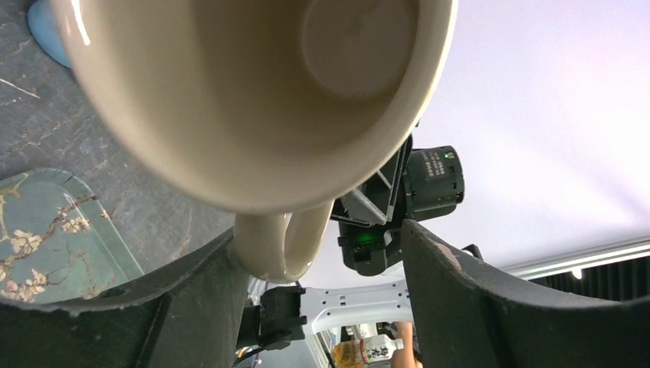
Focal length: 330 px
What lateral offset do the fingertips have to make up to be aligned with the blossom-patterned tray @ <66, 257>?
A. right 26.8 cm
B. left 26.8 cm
B. left 26.8 cm
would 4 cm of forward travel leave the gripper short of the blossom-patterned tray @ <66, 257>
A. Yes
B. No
A. Yes
